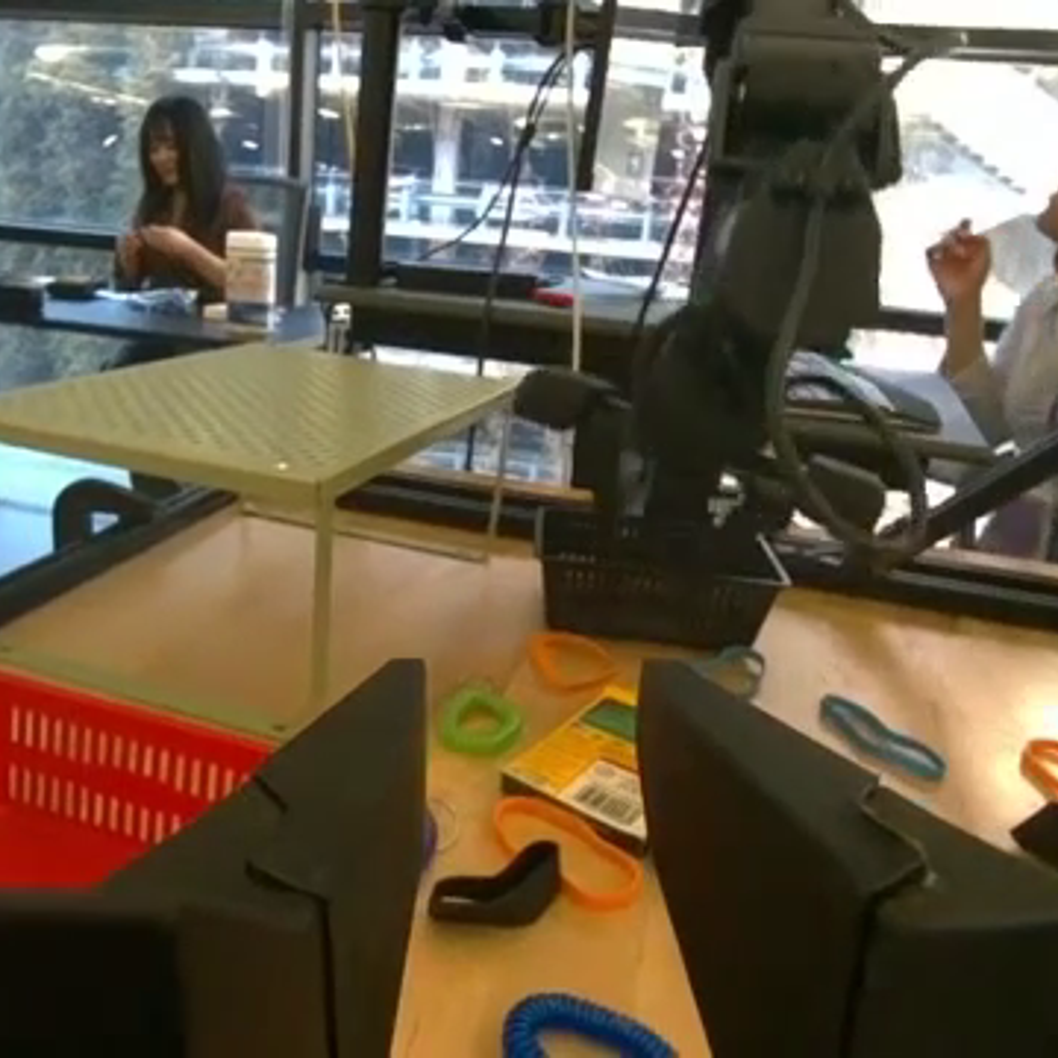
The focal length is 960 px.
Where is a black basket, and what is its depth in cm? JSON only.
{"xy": [656, 583], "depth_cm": 57.8}
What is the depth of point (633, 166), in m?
2.75
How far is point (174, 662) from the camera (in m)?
0.53
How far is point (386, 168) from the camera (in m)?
1.18
